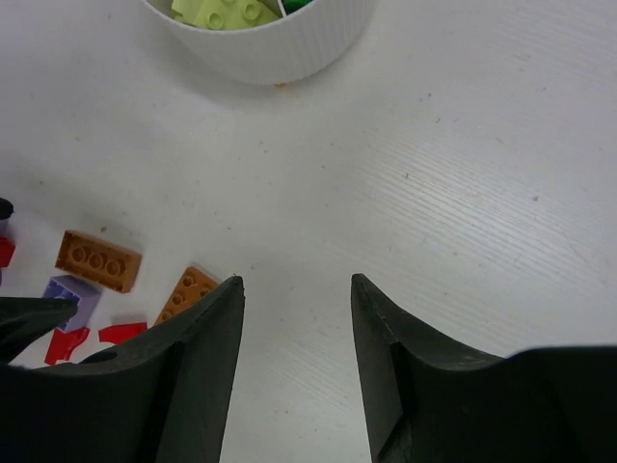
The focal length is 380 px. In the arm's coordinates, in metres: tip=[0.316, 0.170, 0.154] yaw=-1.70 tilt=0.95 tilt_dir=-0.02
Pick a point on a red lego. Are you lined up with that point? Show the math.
Red lego: at (119, 333)
Where the gripper would land if it went straight down: (331, 272)
Offset right in the picture ≈ -0.163 m
Offset up in the picture ≈ -0.045 m
Picture right, in the arm's axes = (cos(yaw), sin(yaw)) = (cos(-1.70), sin(-1.70)) = (-0.129, -0.992)
Picture up, in the arm's axes = (-sin(yaw), cos(yaw)) = (0.992, -0.129)
Move = offset right × picture right + offset up × picture up = -0.163 × (-0.129, -0.992) + (-0.045) × (0.992, -0.129) = (-0.024, 0.168) m
Goal = tip + move = (0.316, 0.170) + (-0.024, 0.168) = (0.292, 0.338) m
Distance to move = √((-0.024)² + 0.168²) = 0.170 m
Lined up (within 0.02 m)? 0.170 ≥ 0.02, so no
